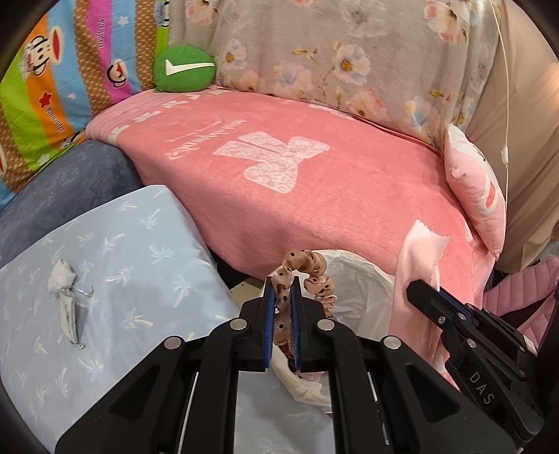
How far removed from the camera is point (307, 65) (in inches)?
28.12

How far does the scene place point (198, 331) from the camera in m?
0.25

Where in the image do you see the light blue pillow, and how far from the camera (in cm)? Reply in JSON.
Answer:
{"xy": [122, 244], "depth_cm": 31.4}

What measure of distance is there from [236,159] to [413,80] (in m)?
0.73

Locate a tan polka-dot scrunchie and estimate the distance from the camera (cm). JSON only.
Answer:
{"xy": [316, 272], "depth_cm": 13.7}

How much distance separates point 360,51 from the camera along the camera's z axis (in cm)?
57.1

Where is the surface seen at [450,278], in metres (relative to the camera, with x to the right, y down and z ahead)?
(0.327, 0.098, 0.321)

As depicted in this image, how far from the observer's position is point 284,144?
20.99 inches

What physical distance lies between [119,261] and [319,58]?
0.95 metres

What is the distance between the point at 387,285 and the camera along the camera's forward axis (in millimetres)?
331

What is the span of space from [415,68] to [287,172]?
2.260ft

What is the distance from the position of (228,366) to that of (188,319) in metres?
0.24

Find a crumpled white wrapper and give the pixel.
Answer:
(66, 300)

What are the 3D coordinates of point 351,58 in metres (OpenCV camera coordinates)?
(0.260, -0.663, 0.610)

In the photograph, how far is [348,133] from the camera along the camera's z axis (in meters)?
0.65

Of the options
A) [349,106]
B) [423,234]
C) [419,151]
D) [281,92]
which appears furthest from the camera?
[281,92]

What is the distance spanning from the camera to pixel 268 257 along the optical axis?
17.53 inches

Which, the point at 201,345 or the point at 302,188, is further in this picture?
the point at 302,188

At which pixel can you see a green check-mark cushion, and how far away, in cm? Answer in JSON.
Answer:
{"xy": [183, 69], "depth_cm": 79.2}

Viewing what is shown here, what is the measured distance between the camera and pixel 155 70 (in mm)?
750

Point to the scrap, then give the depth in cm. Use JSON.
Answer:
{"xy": [415, 258], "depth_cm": 14.0}

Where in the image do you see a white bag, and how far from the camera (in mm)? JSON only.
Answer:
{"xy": [359, 282], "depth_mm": 376}

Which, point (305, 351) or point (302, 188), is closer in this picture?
point (305, 351)
